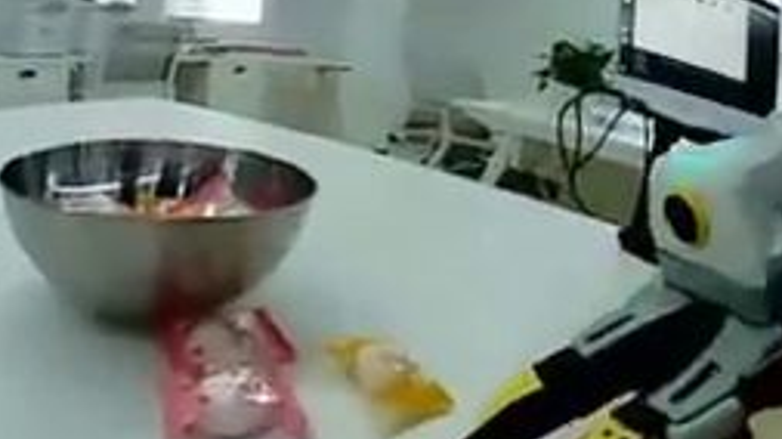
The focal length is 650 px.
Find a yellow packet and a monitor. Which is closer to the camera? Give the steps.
Yellow packet: at (400, 391), depth ≈ 33.8 cm
Monitor: at (697, 35), depth ≈ 90.8 cm
Comparison: 33.8 < 90.8
Answer: yellow packet
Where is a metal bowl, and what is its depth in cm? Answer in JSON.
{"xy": [119, 261], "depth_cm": 31.8}
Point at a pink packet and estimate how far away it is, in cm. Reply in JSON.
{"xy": [242, 375], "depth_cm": 31.3}
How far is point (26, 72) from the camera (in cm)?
228.4
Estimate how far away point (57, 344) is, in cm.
35.3
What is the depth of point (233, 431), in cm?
29.4
